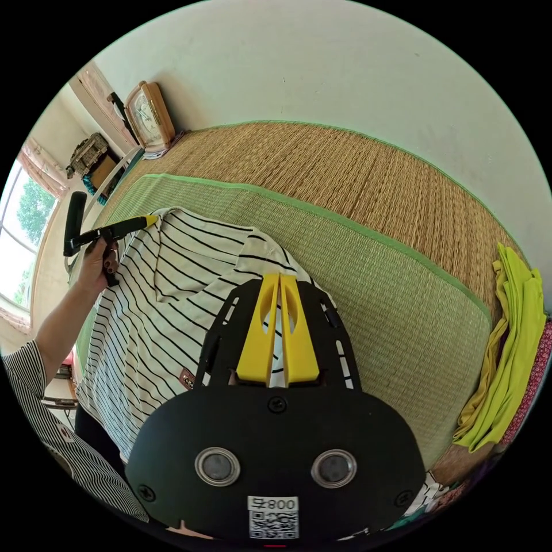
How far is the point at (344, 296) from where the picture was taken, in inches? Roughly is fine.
6 inches

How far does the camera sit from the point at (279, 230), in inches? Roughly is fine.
8 inches

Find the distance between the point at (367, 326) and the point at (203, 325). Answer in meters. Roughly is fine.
0.18 meters

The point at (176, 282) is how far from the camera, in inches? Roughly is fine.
8 inches

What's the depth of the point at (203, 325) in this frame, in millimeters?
175 millimeters

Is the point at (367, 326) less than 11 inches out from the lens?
Yes

